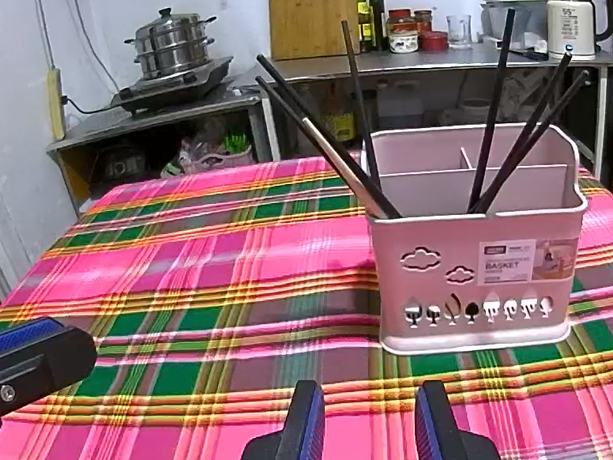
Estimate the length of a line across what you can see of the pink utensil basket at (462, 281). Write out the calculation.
Actual span ≈ 14.0 cm
Edges: (372, 244), (581, 229)
Span in the image = sqrt((581 - 372)^2 + (244 - 229)^2) = 210 px
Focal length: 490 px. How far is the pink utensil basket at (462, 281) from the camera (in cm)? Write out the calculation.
Depth = focal length * actual span / span in the image = 490 * 14.0 / 210 = 32.7 cm
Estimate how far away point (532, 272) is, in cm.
32.2
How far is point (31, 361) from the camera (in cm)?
12.5
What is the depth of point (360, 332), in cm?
38.5
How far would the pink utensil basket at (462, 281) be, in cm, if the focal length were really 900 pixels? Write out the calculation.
Depth = focal length * actual span / span in the image = 900 * 14.0 / 210 = 60.0 cm
